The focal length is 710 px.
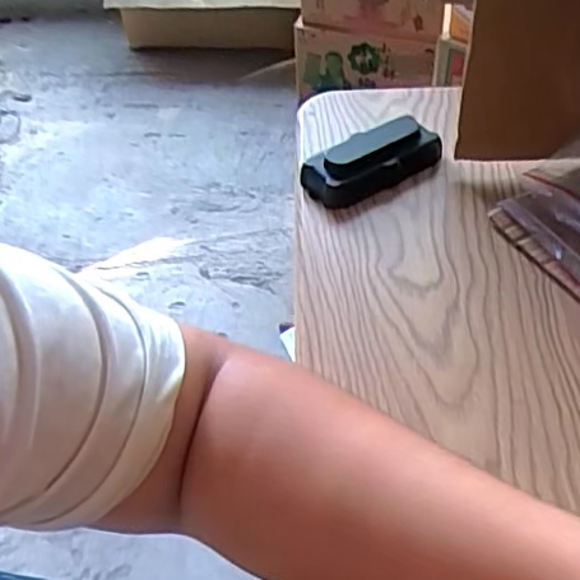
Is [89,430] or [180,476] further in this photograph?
[180,476]

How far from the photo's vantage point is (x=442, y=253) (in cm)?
48.6

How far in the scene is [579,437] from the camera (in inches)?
15.21

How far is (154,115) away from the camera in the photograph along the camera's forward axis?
1.99m

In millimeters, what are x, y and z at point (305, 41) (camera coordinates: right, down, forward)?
(41, -658, 1877)

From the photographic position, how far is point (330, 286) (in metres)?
0.47

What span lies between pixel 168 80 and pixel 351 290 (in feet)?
6.03

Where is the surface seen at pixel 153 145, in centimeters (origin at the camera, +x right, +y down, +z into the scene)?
(-36.1, -38.2, 189.3)

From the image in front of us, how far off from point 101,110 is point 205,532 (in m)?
1.89

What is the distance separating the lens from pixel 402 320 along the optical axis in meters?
0.45

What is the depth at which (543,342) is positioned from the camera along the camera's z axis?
429 millimetres

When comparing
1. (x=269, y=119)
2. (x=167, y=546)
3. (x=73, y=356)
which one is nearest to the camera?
(x=73, y=356)

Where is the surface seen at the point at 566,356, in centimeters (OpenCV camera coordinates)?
(16.4, 3.9, 41.9)

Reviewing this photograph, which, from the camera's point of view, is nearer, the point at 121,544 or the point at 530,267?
the point at 530,267

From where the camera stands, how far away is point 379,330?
1.464 ft

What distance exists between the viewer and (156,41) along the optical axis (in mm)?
2192

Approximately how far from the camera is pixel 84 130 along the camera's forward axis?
2.02m

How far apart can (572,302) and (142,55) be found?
2032 millimetres

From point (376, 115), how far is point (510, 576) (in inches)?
17.24

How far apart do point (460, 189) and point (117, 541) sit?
853 millimetres

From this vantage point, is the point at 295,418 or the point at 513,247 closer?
the point at 295,418

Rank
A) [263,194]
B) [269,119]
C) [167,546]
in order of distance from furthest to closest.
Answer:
[269,119], [263,194], [167,546]

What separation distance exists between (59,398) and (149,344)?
0.06 meters
